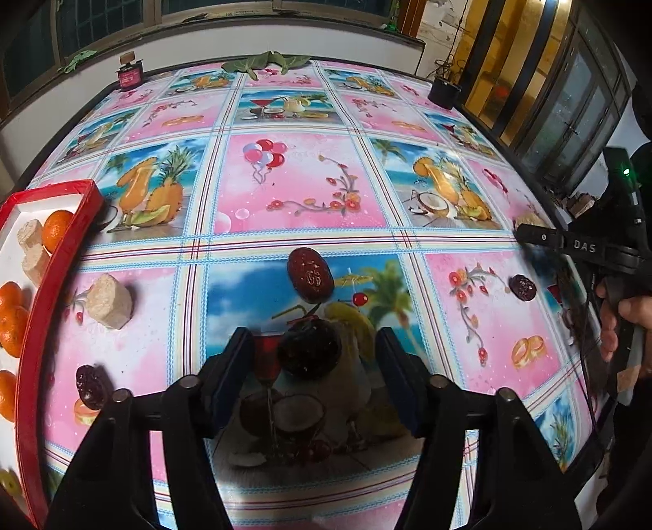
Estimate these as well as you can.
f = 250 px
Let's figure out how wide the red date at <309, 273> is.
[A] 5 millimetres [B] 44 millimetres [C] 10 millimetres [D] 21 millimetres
D
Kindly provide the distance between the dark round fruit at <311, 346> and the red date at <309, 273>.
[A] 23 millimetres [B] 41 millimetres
B
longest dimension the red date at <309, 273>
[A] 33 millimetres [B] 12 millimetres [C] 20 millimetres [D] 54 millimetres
A
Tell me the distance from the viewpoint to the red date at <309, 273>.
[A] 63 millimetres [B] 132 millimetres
B
